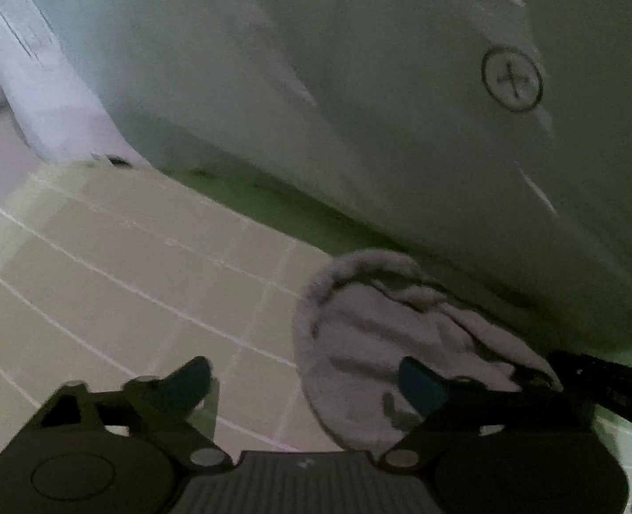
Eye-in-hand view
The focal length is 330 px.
Is pixel (558,100) at a shallower depth than pixel (150,43)? True or false?
True.

From this vantage point, how far off is pixel (86,161) in meters? Digits only.
0.207

Which one is closer up, pixel (294,222) or pixel (429,156)?
pixel (429,156)

the depth at pixel (254,39) in meters? Digits only.
0.159

What's the camera's distance to pixel (252,386) in meters? Digits only.
0.143

Work out how far pixel (294,222) is from pixel (429,156). (in meters) Digits only.
0.100

